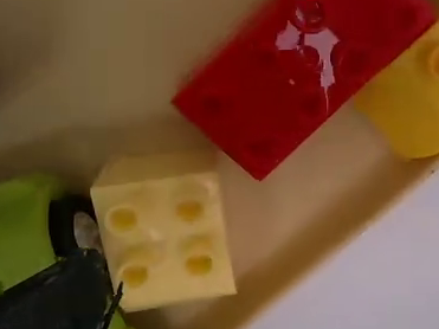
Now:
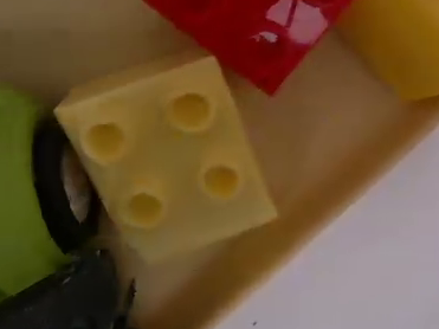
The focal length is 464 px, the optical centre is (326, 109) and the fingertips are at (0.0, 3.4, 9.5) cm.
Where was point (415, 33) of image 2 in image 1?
[411, 110]
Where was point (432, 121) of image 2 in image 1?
[423, 174]
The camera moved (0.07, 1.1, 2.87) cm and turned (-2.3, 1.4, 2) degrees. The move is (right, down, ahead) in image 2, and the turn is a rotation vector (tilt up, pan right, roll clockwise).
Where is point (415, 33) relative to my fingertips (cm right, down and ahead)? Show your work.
Match in image 1: (411, 110)
Lens distortion: small
Corrected for the turn = (411, 110) rotated by (2.3, -1.4, -2) degrees = (399, 89)
Parallax in y = 89 - 33 = 56 px
Pixels from centre = 89 - 109 = -20 px
Depth = (focal length × move down - pixels from centre × move ahead) / parallax = (464 × 1.1 - (-20) × 2.87) / 56 = (510.4 - (-57.4)) / 56 = 567.8 / 56 = 10.1 cm
Right of the camera = (x - centre x) × depth / focal length = (415 - 326) × 10.1 / 464 = 1.9 cm
Down from the camera = (y - centre y) × depth / focal length = (33 - 109) × 10.1 / 464 = -1.7 cm
From the fingertips = (right, down, depth) - fingertips = (1.9, -1.7, 10.1) - (0.0, 3.4, 9.5) = (1.9, -5.1, 0.6) cm
Between the fingers? no
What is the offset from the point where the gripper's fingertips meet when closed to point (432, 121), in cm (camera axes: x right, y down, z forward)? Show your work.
Match in image 1: (423, 174)
Lens distortion: small
Corrected for the turn = (423, 174) rotated by (2.3, -1.4, -2) degrees = (413, 152)
Parallax in y = 152 - 121 = 31 px
Pixels from centre = 152 - 109 = 43 px
Depth = (focal length × move down - pixels from centre × move ahead) / parallax = (464 × 1.1 - 43 × 2.87) / 31 = (510.4 - 123.41) / 31 = 386.99 / 31 = 12.5 cm
Right of the camera = (x - centre x) × depth / focal length = (432 - 326) × 12.5 / 464 = 2.9 cm
Down from the camera = (y - centre y) × depth / focal length = (121 - 109) × 12.5 / 464 = 0.3 cm
From the fingertips = (right, down, depth) - fingertips = (2.9, 0.3, 12.5) - (0.0, 3.4, 9.5) = (2.9, -3.1, 3.0) cm
Between the fingers? no
